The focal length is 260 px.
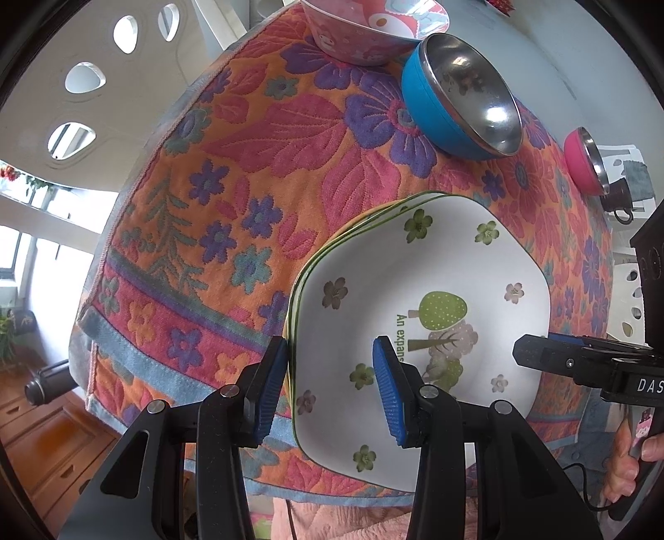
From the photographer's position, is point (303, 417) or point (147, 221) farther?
point (147, 221)

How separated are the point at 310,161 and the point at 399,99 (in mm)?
109

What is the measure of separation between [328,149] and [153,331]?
0.578 feet

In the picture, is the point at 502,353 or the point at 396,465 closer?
the point at 396,465

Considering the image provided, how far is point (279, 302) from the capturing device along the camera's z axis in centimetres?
15.7

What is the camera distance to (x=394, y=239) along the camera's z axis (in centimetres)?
13.8

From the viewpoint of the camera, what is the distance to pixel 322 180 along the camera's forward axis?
16.6cm

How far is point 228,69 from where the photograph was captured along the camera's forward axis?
0.497ft

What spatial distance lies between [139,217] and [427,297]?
0.20 meters

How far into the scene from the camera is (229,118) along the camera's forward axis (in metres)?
0.15

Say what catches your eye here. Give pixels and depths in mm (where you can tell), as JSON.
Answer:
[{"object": "flowered tablecloth", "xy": [248, 165], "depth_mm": 156}, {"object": "small pink bowl", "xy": [585, 162]}, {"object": "blue bowl", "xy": [461, 104], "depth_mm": 162}, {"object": "pink printed bowl", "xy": [373, 29]}]

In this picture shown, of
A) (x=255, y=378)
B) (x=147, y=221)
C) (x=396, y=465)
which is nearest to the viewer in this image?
(x=255, y=378)

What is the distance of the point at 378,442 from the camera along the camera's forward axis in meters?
0.12

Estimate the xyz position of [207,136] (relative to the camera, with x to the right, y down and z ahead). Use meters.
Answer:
(-0.088, -0.101, 0.149)

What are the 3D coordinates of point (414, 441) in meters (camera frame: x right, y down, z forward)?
(0.027, 0.052, 0.065)

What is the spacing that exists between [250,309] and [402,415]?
0.372 feet

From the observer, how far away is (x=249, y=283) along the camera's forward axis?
15.4cm

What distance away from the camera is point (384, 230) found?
13.4 centimetres
